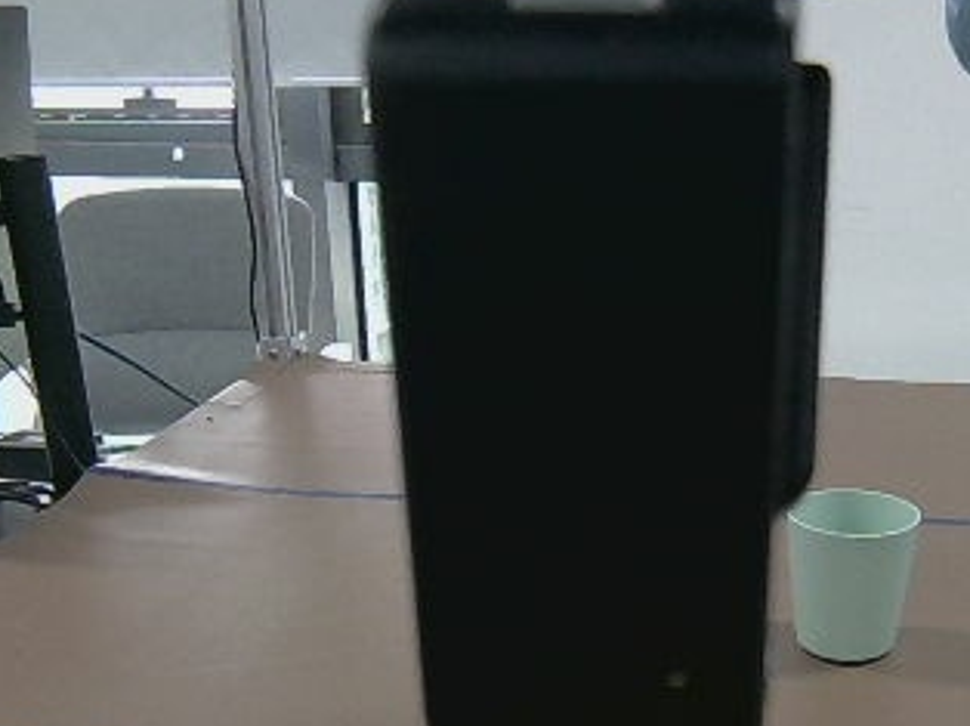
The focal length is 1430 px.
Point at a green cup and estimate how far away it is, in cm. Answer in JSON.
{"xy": [851, 536], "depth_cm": 79.5}
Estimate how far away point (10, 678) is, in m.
0.80
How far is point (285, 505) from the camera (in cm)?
106.4
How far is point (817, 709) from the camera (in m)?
0.78
